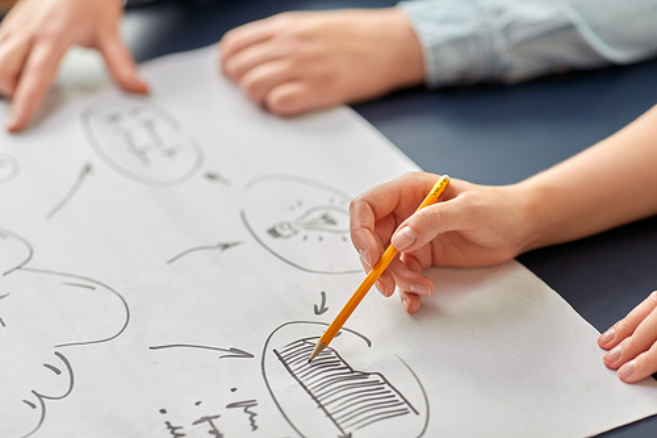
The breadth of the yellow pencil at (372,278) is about 0.006 m.
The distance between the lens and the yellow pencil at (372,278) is 0.553 m.
